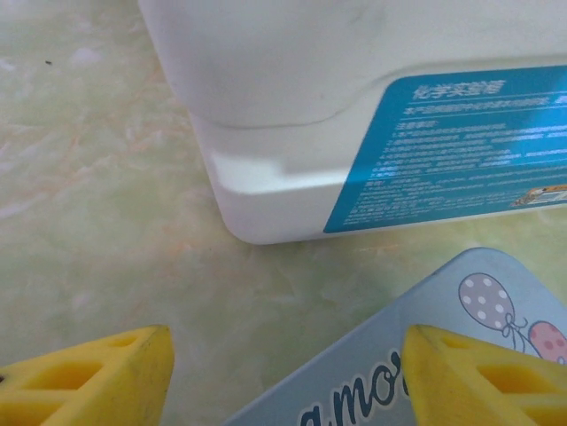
How far away does the spot at pixel (316,43) sit from the point where this was shot?
A) 1.5 cm B) 0.7 cm C) 6.9 cm D) 3.2 cm
C
how far away is the spot at pixel (464,72) from the camera in this shot
A) 18.3 cm B) 8.7 cm
B
What is the distance between the spot at pixel (74,375) and the spot at pixel (190,45), measured point to point?
A) 7.1 cm B) 5.0 cm C) 10.1 cm D) 3.6 cm
A
Depth of the spot at pixel (74,375) from the viewer?
A) 3.4 cm B) 14.9 cm C) 7.2 cm
C
Does the spot at pixel (190,45) or the spot at pixel (521,210) sit farther from the camera?
A) the spot at pixel (190,45) B) the spot at pixel (521,210)
B
Estimate depth: the spot at pixel (549,335).
A) 3.9 cm B) 10.5 cm C) 6.4 cm D) 17.4 cm
B
distance camera the spot at pixel (25,319)
A) 3.6 cm B) 1.7 cm C) 7.7 cm D) 16.1 cm
D
